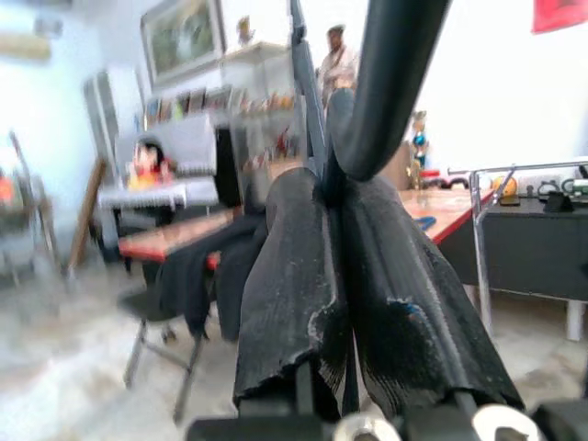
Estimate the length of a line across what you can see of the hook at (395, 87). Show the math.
True size ≈ 1.0 cm
Edges: (358, 74), (417, 95)
Size in the image = √((417 - 358)² + (95 - 74)²) = 63 px
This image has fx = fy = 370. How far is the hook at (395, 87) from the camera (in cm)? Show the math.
Distance from the camera = focal length · true size / size in the image = 370 · 1.0 / 63 = 5.9 cm
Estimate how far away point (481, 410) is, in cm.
5.8
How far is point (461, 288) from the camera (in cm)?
6.4
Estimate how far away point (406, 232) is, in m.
0.07
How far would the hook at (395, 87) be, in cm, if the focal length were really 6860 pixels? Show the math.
Distance from the camera = focal length · true size / size in the image = 6860 · 1.0 / 63 = 108.9 cm
